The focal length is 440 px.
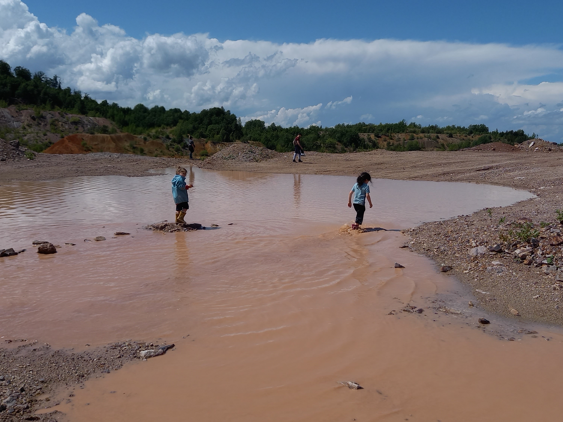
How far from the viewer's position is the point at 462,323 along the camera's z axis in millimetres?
5127

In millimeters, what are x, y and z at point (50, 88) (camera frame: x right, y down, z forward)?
(-29861, -15856, 59476)

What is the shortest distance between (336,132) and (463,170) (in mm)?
24084

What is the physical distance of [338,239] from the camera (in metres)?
9.46

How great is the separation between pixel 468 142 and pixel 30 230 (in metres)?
40.4

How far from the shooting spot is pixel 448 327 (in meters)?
5.05

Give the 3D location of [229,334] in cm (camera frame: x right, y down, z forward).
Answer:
(-58, 139, 503)

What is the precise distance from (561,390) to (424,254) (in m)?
4.29

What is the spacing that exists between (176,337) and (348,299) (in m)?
2.33

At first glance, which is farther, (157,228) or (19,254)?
(157,228)

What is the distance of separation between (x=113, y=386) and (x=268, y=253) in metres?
4.74

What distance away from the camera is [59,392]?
152 inches

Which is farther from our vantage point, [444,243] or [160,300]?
[444,243]

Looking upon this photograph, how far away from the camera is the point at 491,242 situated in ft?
24.6

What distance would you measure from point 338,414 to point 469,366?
1.53 m

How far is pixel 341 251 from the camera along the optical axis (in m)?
8.49

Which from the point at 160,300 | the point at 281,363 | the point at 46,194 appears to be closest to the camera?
the point at 281,363

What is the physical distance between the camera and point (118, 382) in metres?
4.03

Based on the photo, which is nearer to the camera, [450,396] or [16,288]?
[450,396]

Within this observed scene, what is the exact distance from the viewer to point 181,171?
34.3ft

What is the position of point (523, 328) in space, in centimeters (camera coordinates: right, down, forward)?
(279, 136, 494)

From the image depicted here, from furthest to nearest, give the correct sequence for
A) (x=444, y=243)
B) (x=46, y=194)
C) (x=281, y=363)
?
1. (x=46, y=194)
2. (x=444, y=243)
3. (x=281, y=363)

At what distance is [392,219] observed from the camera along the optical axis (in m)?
11.7
